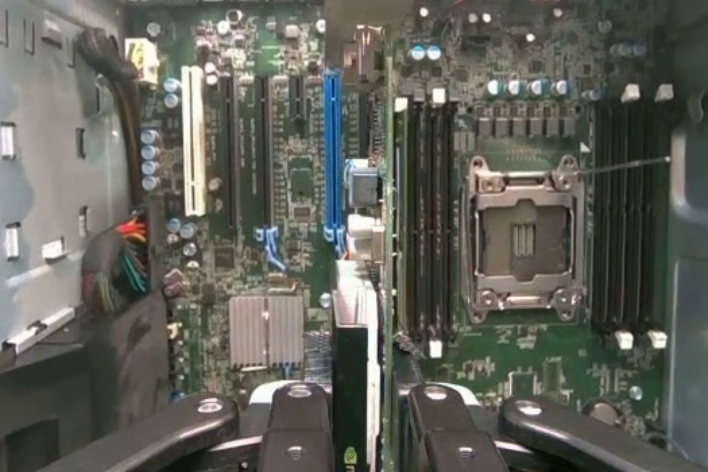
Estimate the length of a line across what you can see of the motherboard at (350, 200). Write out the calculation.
True size ≈ 30.5 cm
Endpoints: (165, 200), (665, 200)
Size in the image = 665 − 165 = 500 px
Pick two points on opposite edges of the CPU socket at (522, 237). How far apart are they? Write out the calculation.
True size ≈ 8.4 cm
Endpoints: (522, 171), (522, 309)
Size in the image = 309 − 171 = 138 px
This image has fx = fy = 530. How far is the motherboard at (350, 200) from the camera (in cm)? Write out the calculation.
Depth = focal length × true size ÷ size in the image = 530 × 30.5 ÷ 500 = 32.3 cm
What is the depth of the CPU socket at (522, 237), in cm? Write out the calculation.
Depth = focal length × true size ÷ size in the image = 530 × 8.4 ÷ 138 = 32.3 cm
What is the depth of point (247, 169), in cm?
31.9
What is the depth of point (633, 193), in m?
0.320
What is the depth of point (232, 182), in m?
0.316
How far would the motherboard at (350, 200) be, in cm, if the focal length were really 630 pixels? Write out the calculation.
Depth = focal length × true size ÷ size in the image = 630 × 30.5 ÷ 500 = 38.4 cm
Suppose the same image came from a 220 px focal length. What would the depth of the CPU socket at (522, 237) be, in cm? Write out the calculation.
Depth = focal length × true size ÷ size in the image = 220 × 8.4 ÷ 138 = 13.4 cm
